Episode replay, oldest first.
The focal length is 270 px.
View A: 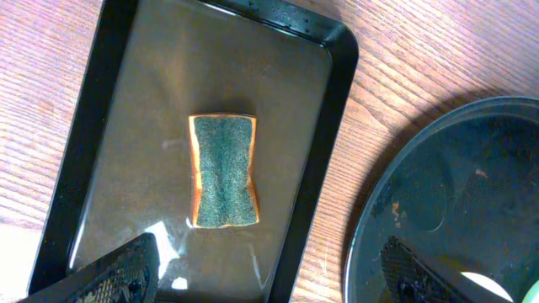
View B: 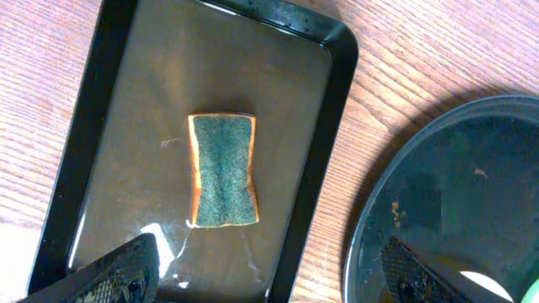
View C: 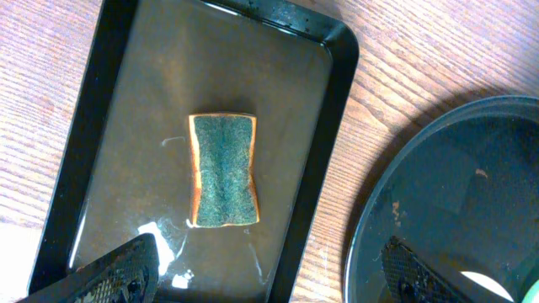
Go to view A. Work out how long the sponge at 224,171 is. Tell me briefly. Probably 95mm.
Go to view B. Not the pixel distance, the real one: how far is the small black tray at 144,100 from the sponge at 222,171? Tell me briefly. Estimated: 87mm.
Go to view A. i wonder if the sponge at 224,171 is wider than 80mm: No.
